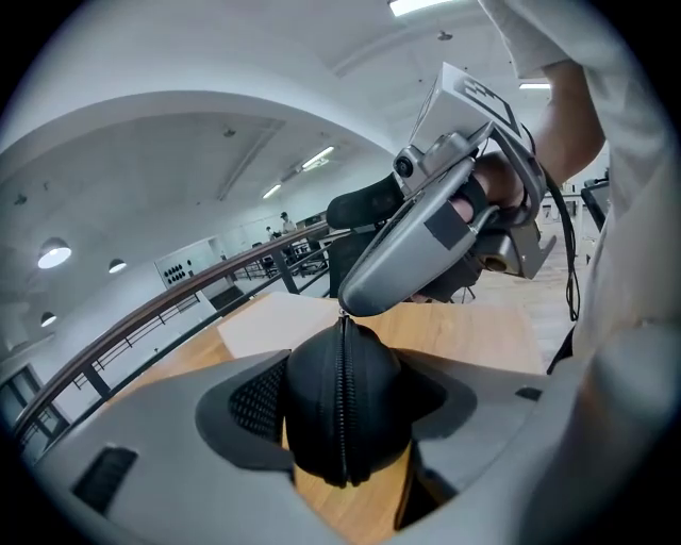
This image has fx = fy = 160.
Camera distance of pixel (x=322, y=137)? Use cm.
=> about 332.4 centimetres
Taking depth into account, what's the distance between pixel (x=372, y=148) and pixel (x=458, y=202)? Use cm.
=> about 348.4 centimetres
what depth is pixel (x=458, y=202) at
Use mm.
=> about 69 millimetres
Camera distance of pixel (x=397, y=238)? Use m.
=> about 0.072 metres
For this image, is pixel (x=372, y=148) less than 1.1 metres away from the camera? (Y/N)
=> N
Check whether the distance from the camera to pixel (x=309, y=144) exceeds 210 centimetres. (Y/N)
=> Y
